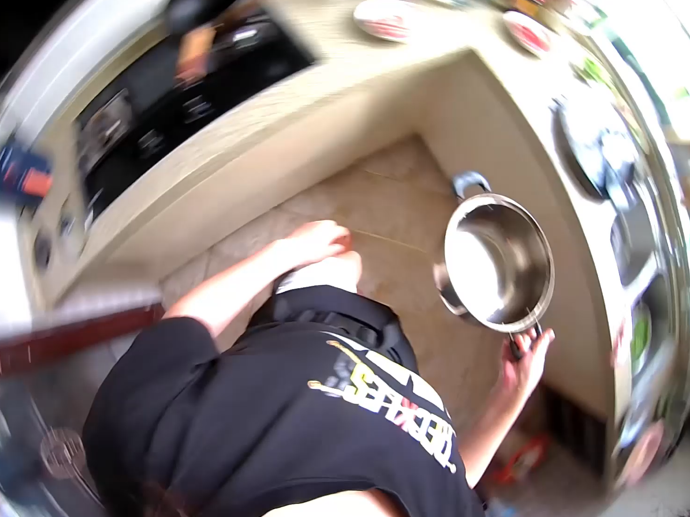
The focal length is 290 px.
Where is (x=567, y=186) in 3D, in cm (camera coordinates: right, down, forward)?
(56.3, -18.0, 54.8)

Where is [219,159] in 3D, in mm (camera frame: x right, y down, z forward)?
(-287, -225, 586)

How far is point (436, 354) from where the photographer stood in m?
1.271

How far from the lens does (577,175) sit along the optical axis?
1.759 feet

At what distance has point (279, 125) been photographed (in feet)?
1.960

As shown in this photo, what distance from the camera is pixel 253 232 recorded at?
1.405 meters

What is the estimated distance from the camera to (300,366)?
21.1 centimetres

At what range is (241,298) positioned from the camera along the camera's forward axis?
390 millimetres

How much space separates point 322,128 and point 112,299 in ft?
3.668

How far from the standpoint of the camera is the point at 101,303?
0.857 meters

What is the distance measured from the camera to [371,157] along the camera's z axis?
4.186 feet

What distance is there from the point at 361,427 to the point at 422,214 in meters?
1.305

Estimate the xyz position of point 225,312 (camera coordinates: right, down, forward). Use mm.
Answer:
(-167, 77, 375)

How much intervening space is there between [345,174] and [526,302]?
1.058m

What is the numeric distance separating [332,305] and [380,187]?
1026 millimetres

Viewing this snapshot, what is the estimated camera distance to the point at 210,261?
4.680 feet
